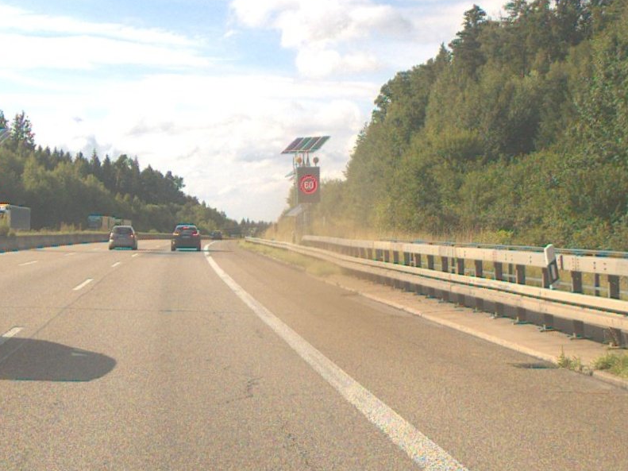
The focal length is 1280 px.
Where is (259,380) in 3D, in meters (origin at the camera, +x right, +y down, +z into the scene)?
(-0.57, 1.41, 13.22)

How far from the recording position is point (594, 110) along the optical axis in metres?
68.5

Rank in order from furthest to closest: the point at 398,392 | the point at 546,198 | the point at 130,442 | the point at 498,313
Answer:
the point at 546,198
the point at 498,313
the point at 398,392
the point at 130,442

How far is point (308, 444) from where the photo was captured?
9342 mm

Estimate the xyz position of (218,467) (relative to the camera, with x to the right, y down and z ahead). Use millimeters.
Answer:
(-616, 1419, 8246)

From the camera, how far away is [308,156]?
78.0m

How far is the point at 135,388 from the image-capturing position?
12.2 m

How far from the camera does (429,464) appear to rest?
28.3 ft

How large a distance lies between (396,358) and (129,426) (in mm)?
6464

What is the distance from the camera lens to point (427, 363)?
50.0 feet

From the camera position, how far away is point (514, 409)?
1139 centimetres

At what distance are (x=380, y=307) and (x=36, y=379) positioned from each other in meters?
13.4

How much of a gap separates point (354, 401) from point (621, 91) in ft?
191

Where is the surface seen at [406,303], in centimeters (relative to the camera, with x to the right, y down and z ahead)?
(179, 126, 2536)

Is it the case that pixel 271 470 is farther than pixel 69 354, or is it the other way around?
pixel 69 354

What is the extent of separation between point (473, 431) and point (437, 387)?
2.66 meters

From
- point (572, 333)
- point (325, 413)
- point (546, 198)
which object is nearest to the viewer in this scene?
point (325, 413)

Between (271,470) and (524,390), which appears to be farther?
(524,390)

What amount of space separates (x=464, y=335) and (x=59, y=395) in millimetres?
8829

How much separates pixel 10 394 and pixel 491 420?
428cm

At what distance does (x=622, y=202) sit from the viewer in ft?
205

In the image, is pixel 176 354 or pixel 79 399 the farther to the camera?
pixel 176 354

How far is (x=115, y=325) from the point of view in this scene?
65.3 feet
